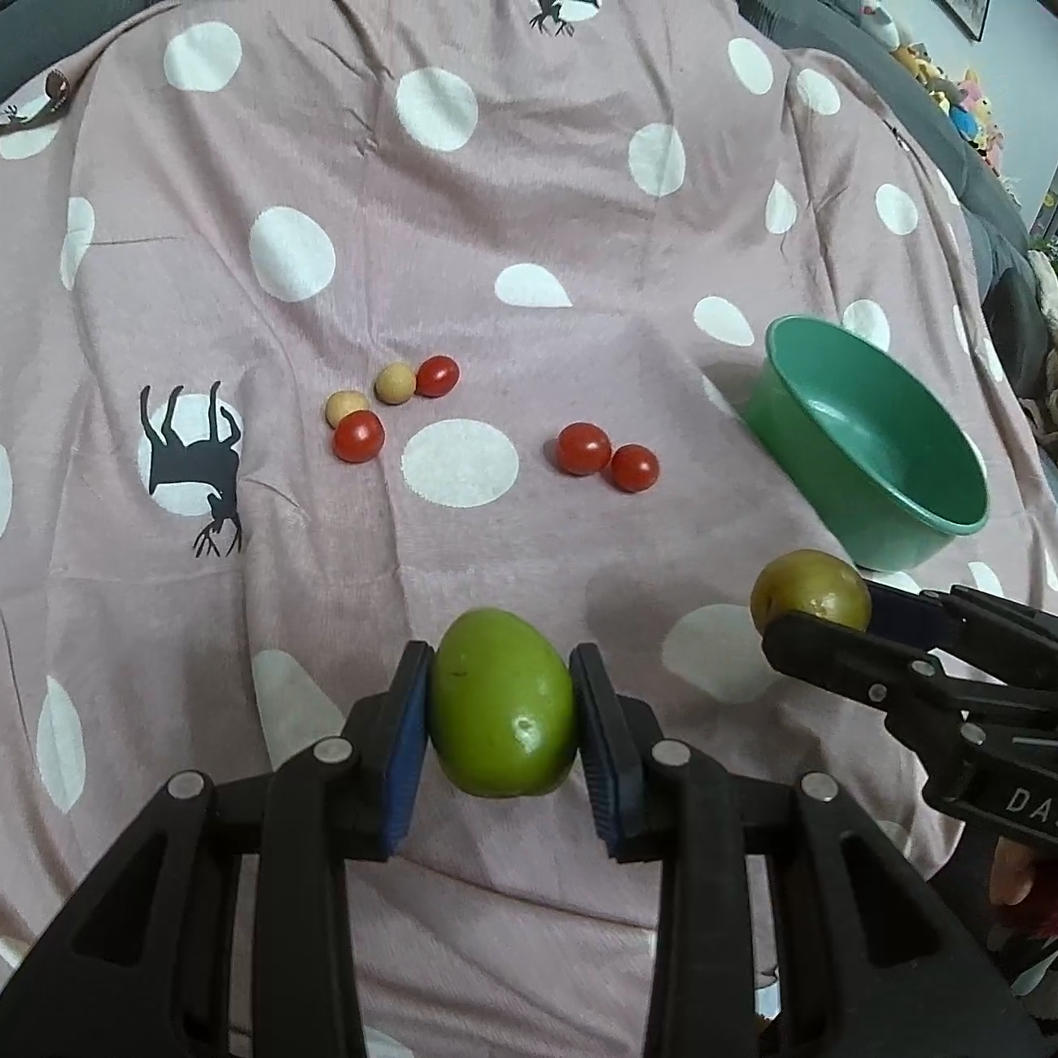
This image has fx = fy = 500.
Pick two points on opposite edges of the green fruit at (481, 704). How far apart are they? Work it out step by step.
True size ~ 3.2 cm
Edge pixels: (426, 707), (577, 699)
Apparent size = sqrt((577 - 426)**2 + (707 - 699)**2) = 151 px
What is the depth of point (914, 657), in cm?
9.2
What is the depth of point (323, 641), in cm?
20.6
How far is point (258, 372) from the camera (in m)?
0.254
